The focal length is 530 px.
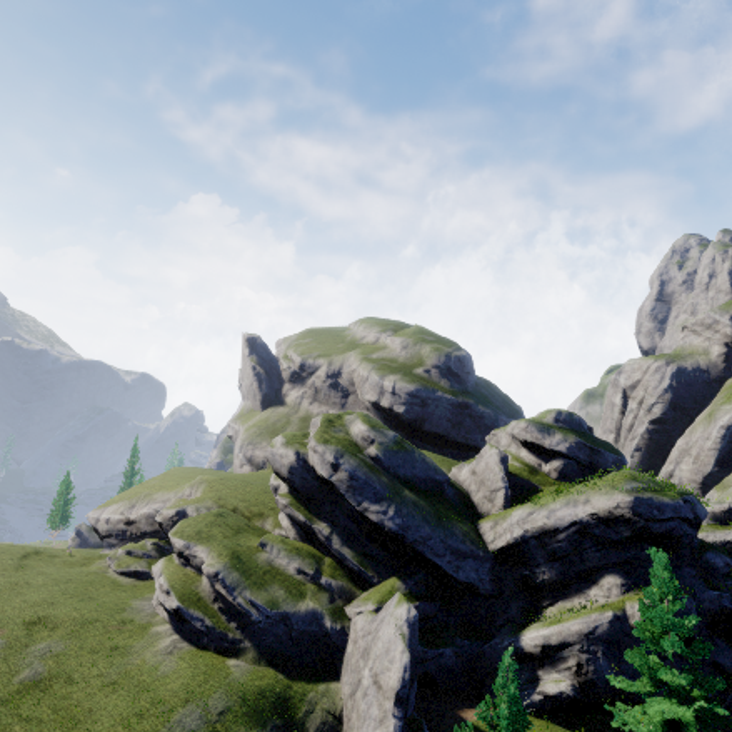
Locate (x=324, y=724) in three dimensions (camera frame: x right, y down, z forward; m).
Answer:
(-2.46, 19.43, 30.56)

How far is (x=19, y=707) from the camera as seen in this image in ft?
88.1

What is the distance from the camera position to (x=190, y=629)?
34.2m

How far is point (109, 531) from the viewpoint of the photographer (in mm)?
53488

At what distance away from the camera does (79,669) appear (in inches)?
1190

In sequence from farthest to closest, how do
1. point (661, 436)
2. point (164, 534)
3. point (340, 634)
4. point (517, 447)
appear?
1. point (661, 436)
2. point (164, 534)
3. point (517, 447)
4. point (340, 634)

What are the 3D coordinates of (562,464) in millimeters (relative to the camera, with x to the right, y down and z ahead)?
(14385, 7234, 41886)

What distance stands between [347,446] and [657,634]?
20.4 m

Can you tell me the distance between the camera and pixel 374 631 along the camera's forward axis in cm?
3137

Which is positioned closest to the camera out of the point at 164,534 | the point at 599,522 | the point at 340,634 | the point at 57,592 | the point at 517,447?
the point at 599,522

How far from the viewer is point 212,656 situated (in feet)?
107

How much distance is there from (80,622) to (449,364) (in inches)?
1825

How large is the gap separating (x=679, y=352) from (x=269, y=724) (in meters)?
67.9

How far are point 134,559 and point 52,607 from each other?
9.29 meters

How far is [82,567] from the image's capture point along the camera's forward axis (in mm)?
43834

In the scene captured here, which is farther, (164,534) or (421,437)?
(421,437)

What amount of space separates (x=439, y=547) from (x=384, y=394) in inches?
1138

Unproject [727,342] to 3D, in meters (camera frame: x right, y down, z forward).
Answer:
(44.17, -3.05, 70.04)

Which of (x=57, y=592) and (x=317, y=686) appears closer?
(x=317, y=686)

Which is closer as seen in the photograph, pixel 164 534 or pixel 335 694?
pixel 335 694

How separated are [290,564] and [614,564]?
19.7 meters

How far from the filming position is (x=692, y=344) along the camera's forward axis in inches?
2891

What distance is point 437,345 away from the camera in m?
69.8
